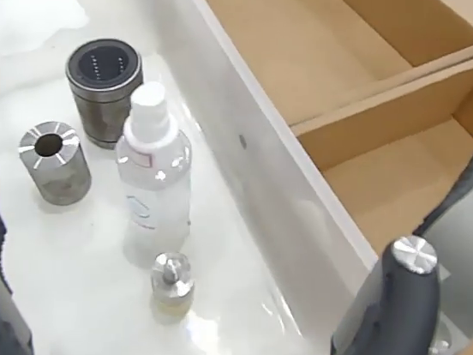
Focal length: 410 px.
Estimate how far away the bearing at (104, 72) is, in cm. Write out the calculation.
Real span ≈ 6.3 cm
Edge pixels: (83, 123), (118, 40)
Apparent span = √((118 − 83)² + (123 − 40)²) = 90 px
Distance = focal length × real span ÷ apparent span = 410 × 6.3 ÷ 90 = 28.7 cm
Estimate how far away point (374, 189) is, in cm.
30.6
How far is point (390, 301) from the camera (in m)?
0.077
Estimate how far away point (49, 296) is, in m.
0.260
